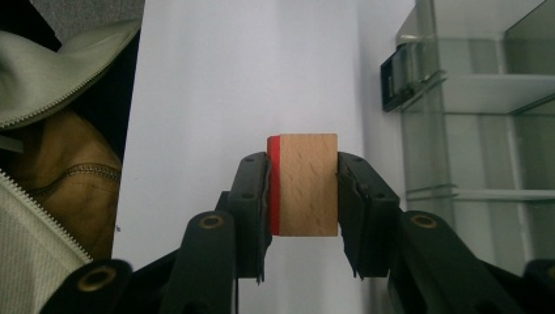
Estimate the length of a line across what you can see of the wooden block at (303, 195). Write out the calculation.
True span ≈ 3.0 cm
Endpoints: (303, 135), (303, 234)
Apparent span = 234 - 135 = 99 px
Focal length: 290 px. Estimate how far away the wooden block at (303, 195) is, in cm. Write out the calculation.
Depth = focal length × true span / apparent span = 290 × 3.0 / 99 = 8.8 cm
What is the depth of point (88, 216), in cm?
18.7
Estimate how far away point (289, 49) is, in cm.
16.5
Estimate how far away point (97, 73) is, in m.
0.212
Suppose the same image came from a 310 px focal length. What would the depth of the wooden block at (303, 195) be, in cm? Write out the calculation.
Depth = focal length × true span / apparent span = 310 × 3.0 / 99 = 9.4 cm
